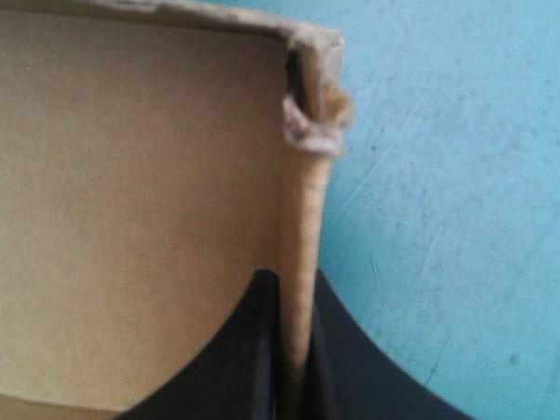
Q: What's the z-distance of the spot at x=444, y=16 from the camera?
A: Roughly 20.6 cm from the viewpoint.
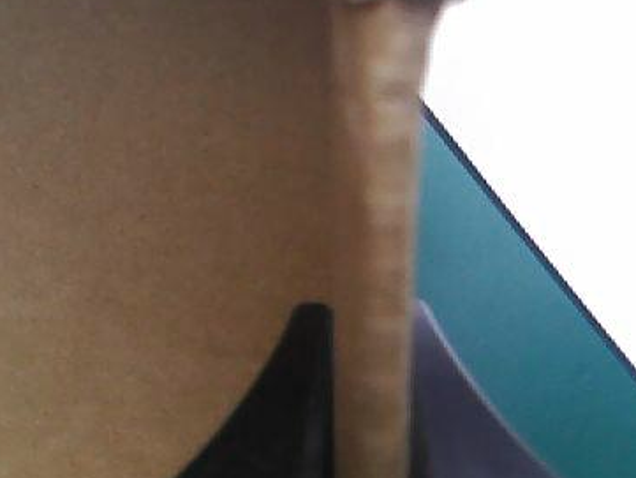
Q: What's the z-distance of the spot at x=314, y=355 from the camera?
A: Roughly 10.3 cm from the viewpoint.
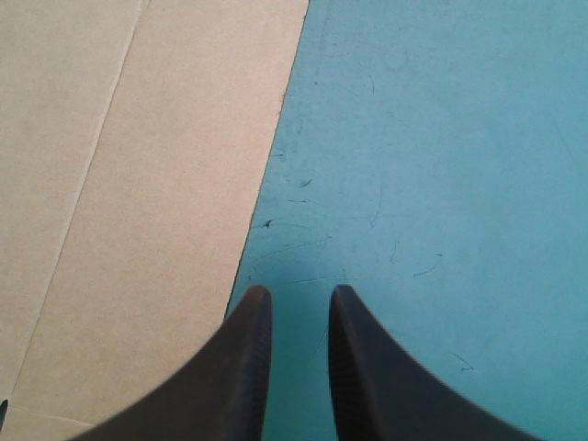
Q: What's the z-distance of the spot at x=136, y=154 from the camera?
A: Roughly 26.6 cm from the viewpoint.
